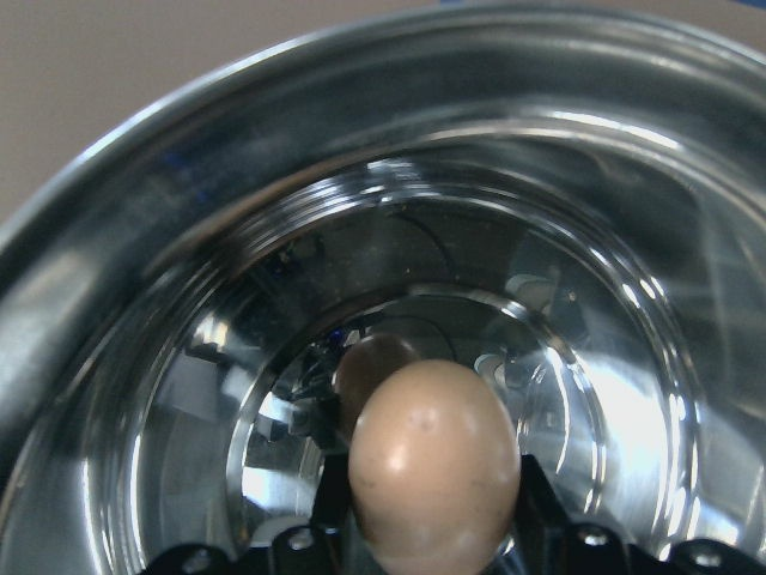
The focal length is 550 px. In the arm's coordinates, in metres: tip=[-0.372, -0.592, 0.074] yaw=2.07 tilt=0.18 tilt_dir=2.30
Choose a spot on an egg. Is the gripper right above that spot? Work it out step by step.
Egg: at (433, 466)
Going straight down, the gripper lands at: (429, 488)
Offset right in the image ≈ -0.007 m
Offset up in the image ≈ 0.020 m
Image right, in the arm's axes = (cos(yaw), sin(yaw)) = (cos(2.07), sin(2.07)) = (-0.479, 0.878)
Image up, in the arm's axes = (-sin(yaw), cos(yaw)) = (-0.878, -0.479)
Move = offset right · image right + offset up · image up = -0.007 · (-0.479, 0.878) + 0.020 · (-0.878, -0.479) = (-0.014, -0.016) m
New position = tip + move = (-0.372, -0.592) + (-0.014, -0.016) = (-0.386, -0.608) m
Distance to move = √((-0.014)² + (-0.016)²) = 0.021 m
Lined up (within 0.02 m)? 0.021 ≥ 0.02, so no
